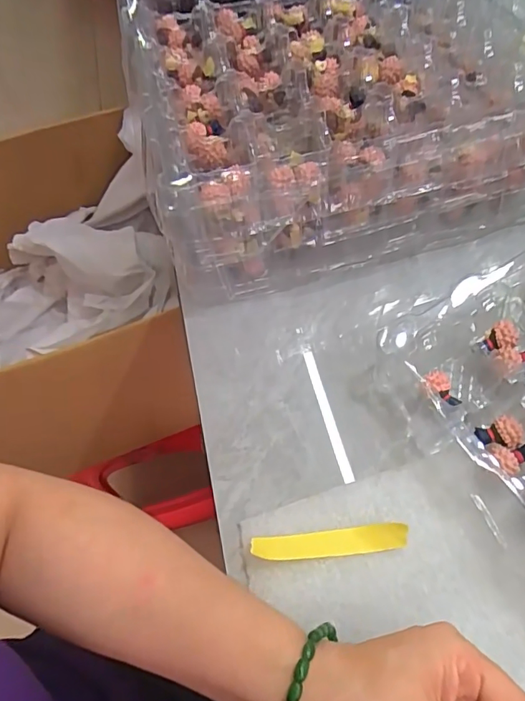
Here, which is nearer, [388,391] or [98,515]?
[98,515]

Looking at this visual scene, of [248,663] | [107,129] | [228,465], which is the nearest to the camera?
[248,663]

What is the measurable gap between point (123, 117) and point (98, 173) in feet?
0.358

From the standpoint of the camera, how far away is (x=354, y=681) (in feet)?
0.663

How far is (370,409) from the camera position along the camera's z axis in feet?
1.093

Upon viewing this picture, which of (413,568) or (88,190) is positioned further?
(88,190)

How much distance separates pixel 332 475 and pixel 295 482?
0.026 m

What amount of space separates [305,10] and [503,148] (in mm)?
235

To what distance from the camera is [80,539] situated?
0.257 metres

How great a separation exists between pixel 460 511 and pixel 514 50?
1.324 ft

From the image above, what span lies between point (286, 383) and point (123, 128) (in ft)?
1.531

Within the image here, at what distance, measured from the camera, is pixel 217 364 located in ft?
1.236

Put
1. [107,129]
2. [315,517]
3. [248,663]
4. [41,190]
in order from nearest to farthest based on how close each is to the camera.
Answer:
[248,663] → [315,517] → [107,129] → [41,190]

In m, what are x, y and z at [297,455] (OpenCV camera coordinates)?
(0.025, 0.073, 0.323)

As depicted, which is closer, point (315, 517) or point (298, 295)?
point (315, 517)

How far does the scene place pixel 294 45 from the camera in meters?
0.416

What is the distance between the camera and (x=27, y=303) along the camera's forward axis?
73.0cm

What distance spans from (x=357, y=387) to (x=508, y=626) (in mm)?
169

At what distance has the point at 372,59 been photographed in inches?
15.59

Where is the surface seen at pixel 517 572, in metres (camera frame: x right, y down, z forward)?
(0.149, 0.130, 0.263)

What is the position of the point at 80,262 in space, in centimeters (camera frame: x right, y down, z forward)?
(-23.6, -11.5, 64.3)

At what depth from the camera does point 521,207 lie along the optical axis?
39.5 centimetres

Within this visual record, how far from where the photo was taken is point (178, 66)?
401 millimetres
